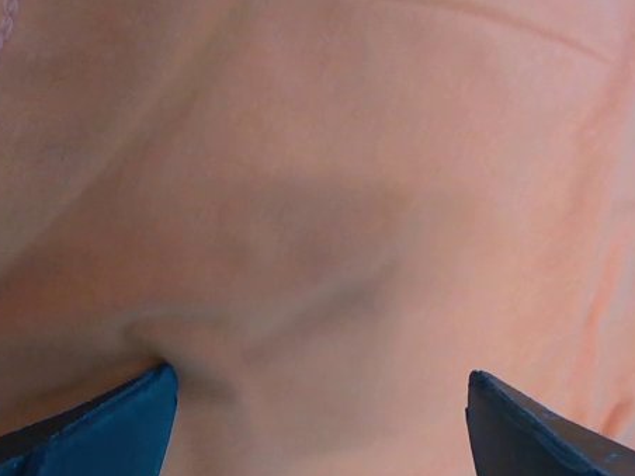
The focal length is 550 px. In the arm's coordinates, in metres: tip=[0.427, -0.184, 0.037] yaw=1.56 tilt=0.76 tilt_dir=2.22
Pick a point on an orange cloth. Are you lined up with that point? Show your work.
Orange cloth: at (332, 193)
Spot straight below the gripper: (268, 343)
Error right in the picture ≈ 0.023 m
Error up in the picture ≈ 0.043 m
Picture right, in the arm's axes = (cos(yaw), sin(yaw)) = (cos(1.56), sin(1.56)) = (0.011, 1.000)
Picture up, in the arm's axes = (-sin(yaw), cos(yaw)) = (-1.000, 0.011)
Move = error right × picture right + error up × picture up = 0.023 × (0.011, 1.000) + 0.043 × (-1.000, 0.011) = (-0.043, 0.023) m
Target = tip + move = (0.427, -0.184) + (-0.043, 0.023) = (0.384, -0.161) m
Distance to move = √((-0.043)² + 0.023²) = 0.049 m
Lined up (within 0.02 m)? 0.049 ≥ 0.02, so no
